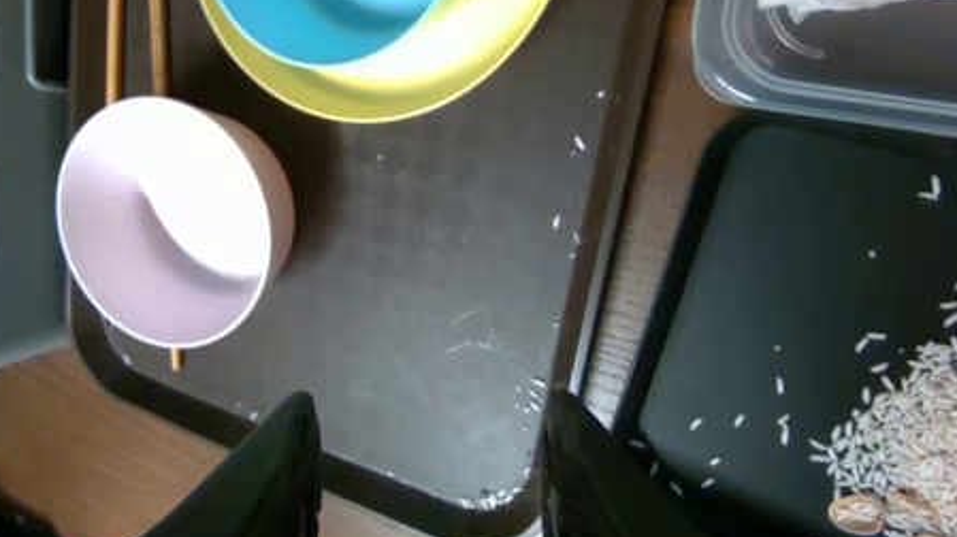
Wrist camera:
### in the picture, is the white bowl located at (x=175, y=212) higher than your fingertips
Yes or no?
Yes.

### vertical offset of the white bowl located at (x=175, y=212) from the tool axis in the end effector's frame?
90 mm down.

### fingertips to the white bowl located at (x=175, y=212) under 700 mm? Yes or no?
Yes.

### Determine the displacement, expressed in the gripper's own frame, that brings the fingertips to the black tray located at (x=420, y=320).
2 mm to the left, 122 mm down, 207 mm forward.

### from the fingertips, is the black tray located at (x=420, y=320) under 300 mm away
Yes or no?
Yes.

